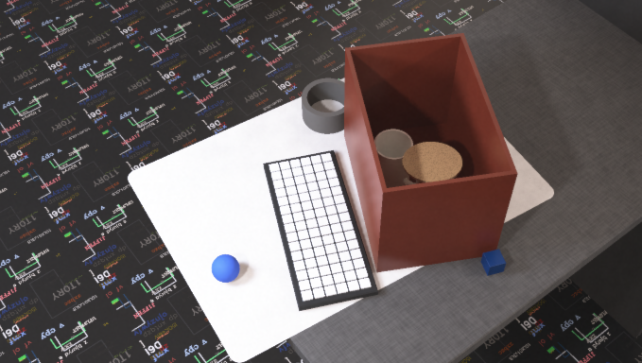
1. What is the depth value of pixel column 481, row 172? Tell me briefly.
Looks like 1.41 m.
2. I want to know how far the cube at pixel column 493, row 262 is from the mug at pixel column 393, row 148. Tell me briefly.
About 0.27 m apart.
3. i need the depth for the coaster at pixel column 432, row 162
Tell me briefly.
Looks like 1.41 m.
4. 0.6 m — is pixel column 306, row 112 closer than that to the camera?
no
